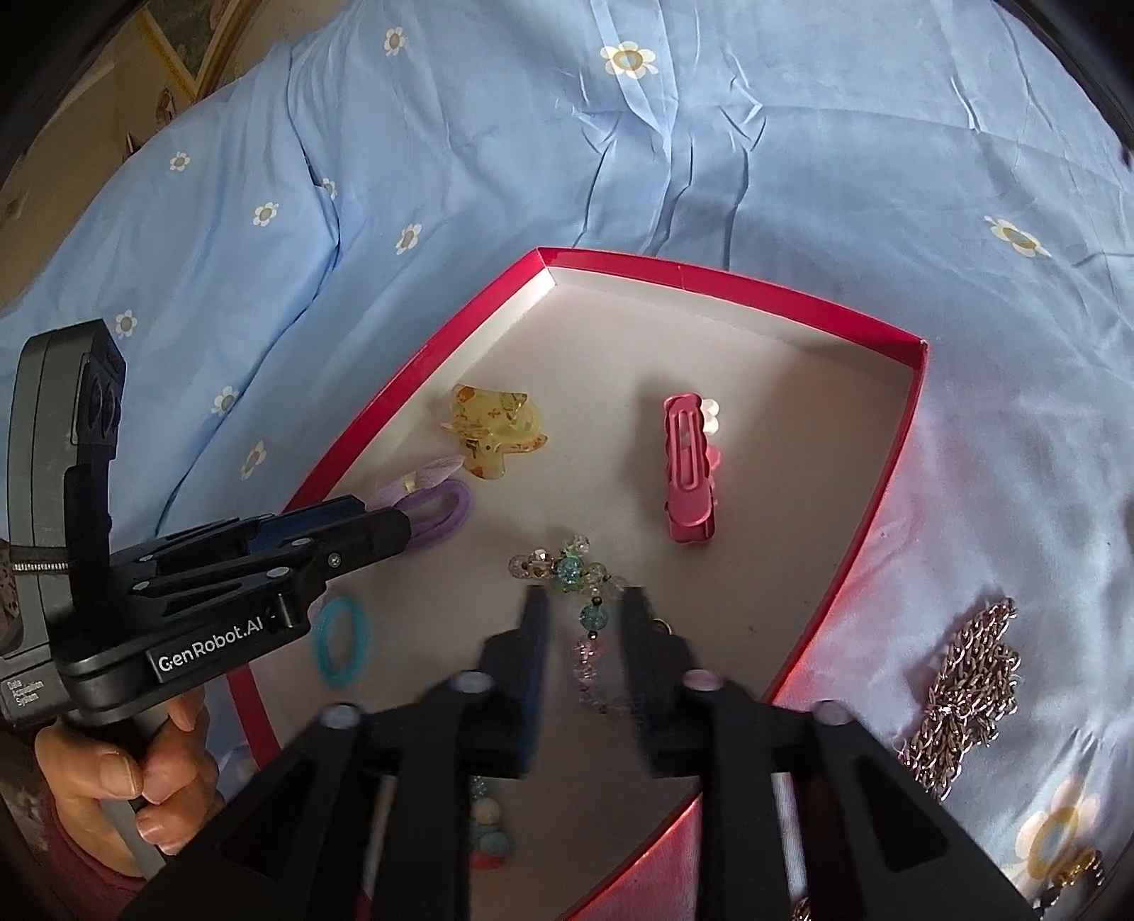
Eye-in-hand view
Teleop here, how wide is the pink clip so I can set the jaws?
17 mm or so.

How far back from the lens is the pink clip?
It's about 145 mm away.

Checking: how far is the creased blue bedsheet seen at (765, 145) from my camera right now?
Somewhere near 236 mm.

